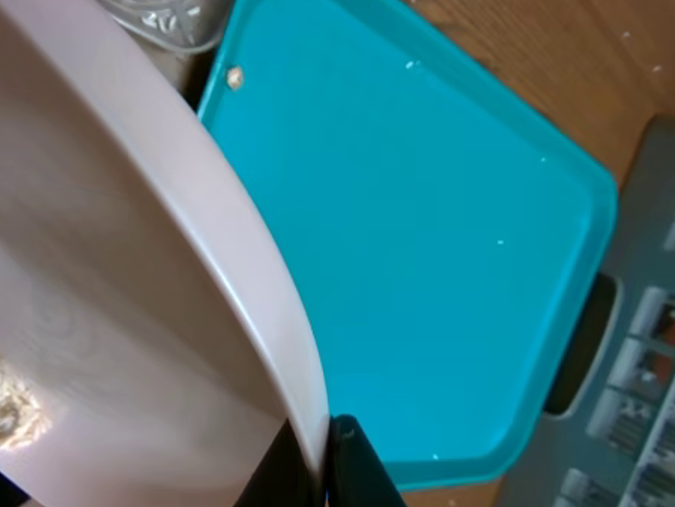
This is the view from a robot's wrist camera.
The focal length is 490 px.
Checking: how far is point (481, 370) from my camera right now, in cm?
43.0 cm
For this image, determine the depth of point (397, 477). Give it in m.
0.383 m
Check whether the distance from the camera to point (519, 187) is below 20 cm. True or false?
false
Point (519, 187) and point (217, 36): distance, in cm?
26.3 cm
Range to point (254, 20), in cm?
23.4 cm
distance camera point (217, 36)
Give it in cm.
22.4 cm
